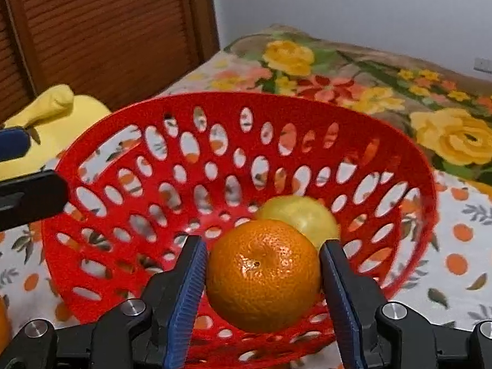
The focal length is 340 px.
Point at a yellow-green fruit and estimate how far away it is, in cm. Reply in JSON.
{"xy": [305, 214], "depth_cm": 21.7}
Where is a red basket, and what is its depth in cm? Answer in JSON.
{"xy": [163, 169], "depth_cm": 28.3}
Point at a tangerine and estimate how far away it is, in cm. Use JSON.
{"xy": [263, 268], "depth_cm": 10.5}
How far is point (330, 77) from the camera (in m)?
1.154
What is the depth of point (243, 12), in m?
2.223
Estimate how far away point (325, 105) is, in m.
0.269
